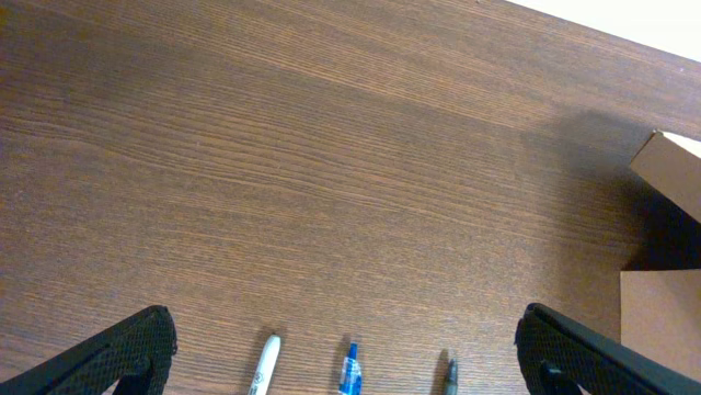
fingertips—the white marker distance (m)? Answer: The straight-line distance between the gripper tips and the white marker is 0.178 m.
